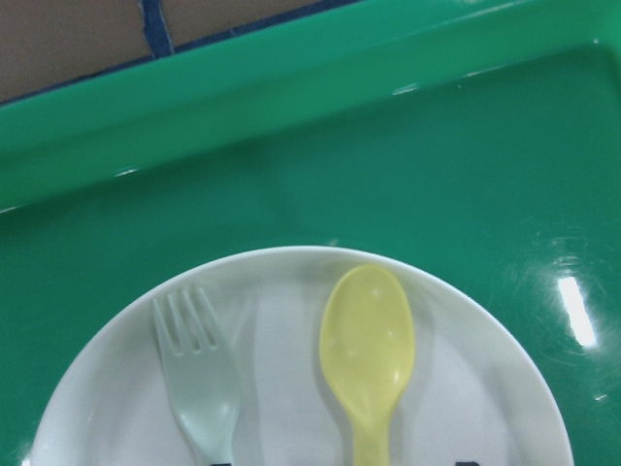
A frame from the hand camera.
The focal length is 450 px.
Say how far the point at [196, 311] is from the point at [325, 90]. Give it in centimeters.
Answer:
8.8 centimeters
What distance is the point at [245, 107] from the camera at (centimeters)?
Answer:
14.9 centimeters
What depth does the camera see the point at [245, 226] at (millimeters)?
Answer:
166 millimeters
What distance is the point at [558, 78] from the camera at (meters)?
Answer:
0.166 meters
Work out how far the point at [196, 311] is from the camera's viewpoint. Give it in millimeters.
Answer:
158 millimeters
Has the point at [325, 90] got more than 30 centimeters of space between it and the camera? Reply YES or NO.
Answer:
NO
